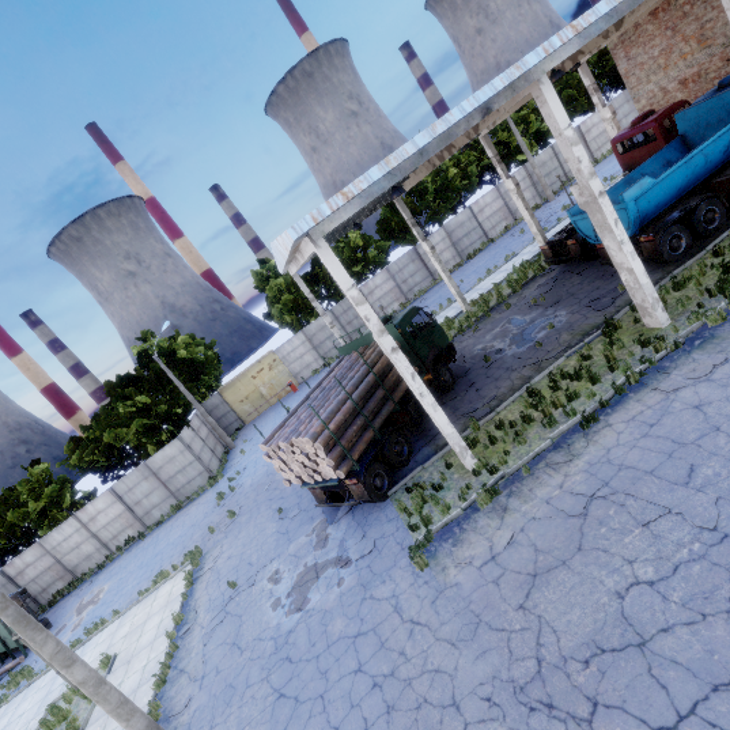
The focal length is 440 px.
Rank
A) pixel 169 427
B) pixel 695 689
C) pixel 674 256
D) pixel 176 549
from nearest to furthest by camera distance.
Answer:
pixel 695 689 < pixel 674 256 < pixel 176 549 < pixel 169 427

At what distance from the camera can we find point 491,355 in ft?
61.2

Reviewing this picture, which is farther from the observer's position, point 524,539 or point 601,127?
point 601,127

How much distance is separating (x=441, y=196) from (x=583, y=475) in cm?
3342

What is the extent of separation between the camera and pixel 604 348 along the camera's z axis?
42.8 ft

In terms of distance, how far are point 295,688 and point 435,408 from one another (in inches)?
292

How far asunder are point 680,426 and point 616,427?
1.33 meters

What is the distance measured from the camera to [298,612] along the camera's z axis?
39.2ft

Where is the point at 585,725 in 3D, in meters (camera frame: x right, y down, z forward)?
(3.09, 5.07, 6.19)

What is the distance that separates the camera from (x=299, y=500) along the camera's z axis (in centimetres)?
1796

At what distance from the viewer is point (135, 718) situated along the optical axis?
34.8 feet

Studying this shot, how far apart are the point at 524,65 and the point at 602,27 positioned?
2.65 m

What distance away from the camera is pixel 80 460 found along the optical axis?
1171 inches

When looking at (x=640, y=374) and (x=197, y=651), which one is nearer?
(x=640, y=374)

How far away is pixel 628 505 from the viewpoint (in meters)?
8.71

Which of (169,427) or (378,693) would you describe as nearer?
(378,693)

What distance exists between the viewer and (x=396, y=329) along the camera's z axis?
16.3 metres

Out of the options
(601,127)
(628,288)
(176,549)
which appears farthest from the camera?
(601,127)

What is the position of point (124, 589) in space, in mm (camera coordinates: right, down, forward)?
(-12284, 11437, 21601)

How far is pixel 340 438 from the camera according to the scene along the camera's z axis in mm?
13292

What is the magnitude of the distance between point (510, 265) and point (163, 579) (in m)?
26.4

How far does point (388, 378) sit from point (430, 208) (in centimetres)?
3082

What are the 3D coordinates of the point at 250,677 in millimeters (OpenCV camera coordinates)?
(-2920, 7965, 10888)
